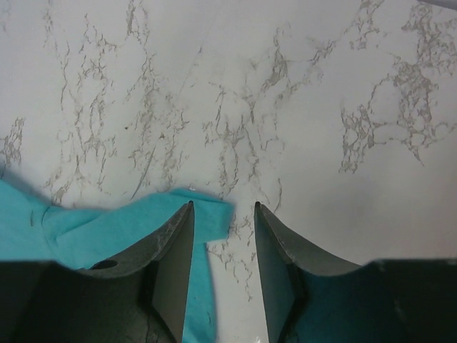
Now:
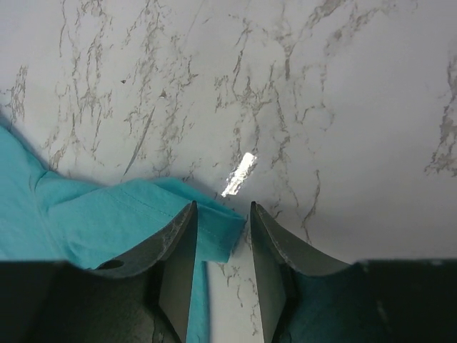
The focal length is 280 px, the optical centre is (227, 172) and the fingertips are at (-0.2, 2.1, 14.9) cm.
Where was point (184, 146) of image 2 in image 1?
[182, 173]
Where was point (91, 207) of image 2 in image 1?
[105, 227]
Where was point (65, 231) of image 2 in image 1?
[75, 255]
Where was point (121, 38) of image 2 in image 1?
[122, 96]
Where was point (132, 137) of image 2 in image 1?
[136, 170]
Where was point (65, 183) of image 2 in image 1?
[74, 212]
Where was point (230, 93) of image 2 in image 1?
[215, 133]
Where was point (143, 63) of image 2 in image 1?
[143, 114]
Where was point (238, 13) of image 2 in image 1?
[215, 82]
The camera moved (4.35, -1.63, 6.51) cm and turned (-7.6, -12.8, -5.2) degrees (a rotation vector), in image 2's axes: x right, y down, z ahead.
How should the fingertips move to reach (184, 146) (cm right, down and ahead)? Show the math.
Same point in image 1: (182, 173)
Lens distortion: small
Corrected for the turn = (182, 173) rotated by (7.6, 12.8, 5.2) degrees = (247, 134)
Parallax in x = 247 - 184 = 63 px
Pixels from centre = 247 - 227 = 20 px
Depth = (focal length × move right - pixels from centre × move ahead) / parallax = (280 × 4.35 - 20 × 6.51) / 63 = (1218 - 130.2) / 63 = 1087.8 / 63 = 17.3 cm
Right of the camera = (x - centre x) × depth / focal length = (184 - 227) × 17.3 / 280 = -2.7 cm
Down from the camera = (y - centre y) × depth / focal length = (146 - 172) × 17.3 / 280 = -1.6 cm
From the fingertips = (right, down, depth) - fingertips = (-2.7, -1.6, 17.3) - (-0.2, 2.1, 14.9) = (-2.5, -3.7, 2.4) cm
Would the fingertips close on that exact spot? no
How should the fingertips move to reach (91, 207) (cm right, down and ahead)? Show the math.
Same point in image 1: (105, 227)
Lens distortion: small
Corrected for the turn = (105, 227) rotated by (7.6, 12.8, 5.2) degrees = (173, 179)
Parallax in x = 173 - 91 = 82 px
Pixels from centre = 173 - 227 = -54 px
Depth = (focal length × move right - pixels from centre × move ahead) / parallax = (280 × 4.35 - (-54) × 6.51) / 82 = (1218 - (-351.54)) / 82 = 1569.54 / 82 = 19.1 cm
Right of the camera = (x - centre x) × depth / focal length = (91 - 227) × 19.1 / 280 = -9.3 cm
Down from the camera = (y - centre y) × depth / focal length = (207 - 172) × 19.1 / 280 = 2.4 cm
From the fingertips = (right, down, depth) - fingertips = (-9.3, 2.4, 19.1) - (-0.2, 2.1, 14.9) = (-9.1, 0.3, 4.2) cm
Would the fingertips close on that exact spot? no
